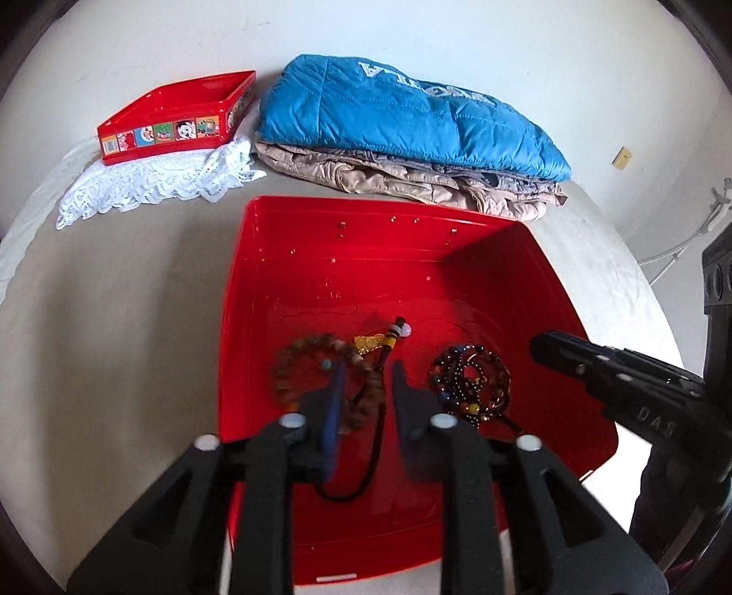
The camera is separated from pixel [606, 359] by 3.9 in.
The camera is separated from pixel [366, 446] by 6.5 in.
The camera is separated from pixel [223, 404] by 4.1 in.
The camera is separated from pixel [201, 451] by 2.4 in.
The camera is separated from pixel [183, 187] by 9.9 in.
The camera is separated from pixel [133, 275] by 7.6 in.
